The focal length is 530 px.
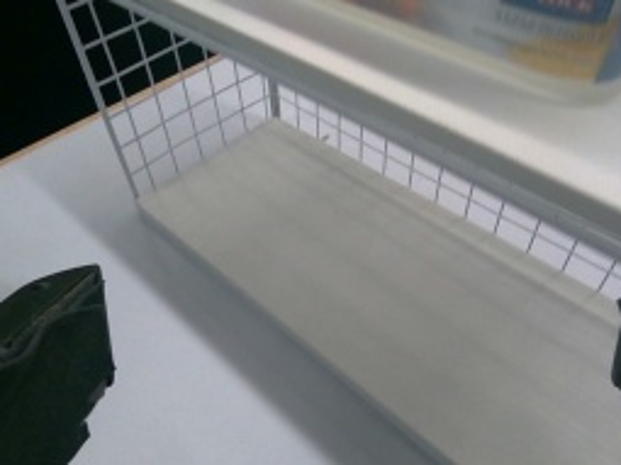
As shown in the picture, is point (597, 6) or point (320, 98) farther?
point (320, 98)

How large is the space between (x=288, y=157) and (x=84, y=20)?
801 mm

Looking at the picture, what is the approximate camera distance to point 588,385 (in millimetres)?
292

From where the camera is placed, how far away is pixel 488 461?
0.267 meters

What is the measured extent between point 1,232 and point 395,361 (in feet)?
1.080

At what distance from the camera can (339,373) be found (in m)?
0.311

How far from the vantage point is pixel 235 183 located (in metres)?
0.429

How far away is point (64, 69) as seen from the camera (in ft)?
3.821

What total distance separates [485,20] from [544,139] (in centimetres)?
4.3

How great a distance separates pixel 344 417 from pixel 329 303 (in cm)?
7.3

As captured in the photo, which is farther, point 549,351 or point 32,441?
point 549,351

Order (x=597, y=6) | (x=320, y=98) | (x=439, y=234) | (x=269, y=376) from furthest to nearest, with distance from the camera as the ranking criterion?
(x=439, y=234) > (x=269, y=376) > (x=320, y=98) > (x=597, y=6)

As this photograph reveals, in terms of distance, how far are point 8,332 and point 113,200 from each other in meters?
0.398

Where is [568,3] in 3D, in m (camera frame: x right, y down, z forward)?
(0.069, -0.061, 0.143)

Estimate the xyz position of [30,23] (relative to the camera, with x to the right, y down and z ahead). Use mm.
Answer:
(-568, -424, 1090)

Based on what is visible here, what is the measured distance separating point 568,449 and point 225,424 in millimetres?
188

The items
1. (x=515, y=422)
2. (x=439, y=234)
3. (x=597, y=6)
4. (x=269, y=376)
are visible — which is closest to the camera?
(x=597, y=6)

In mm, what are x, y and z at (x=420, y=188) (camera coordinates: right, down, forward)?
(86, -34, 419)

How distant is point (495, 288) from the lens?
343 millimetres

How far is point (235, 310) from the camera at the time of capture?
1.183ft

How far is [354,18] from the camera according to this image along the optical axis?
200mm

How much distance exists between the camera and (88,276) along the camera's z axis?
0.086 meters

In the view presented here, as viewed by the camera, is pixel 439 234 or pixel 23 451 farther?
pixel 439 234
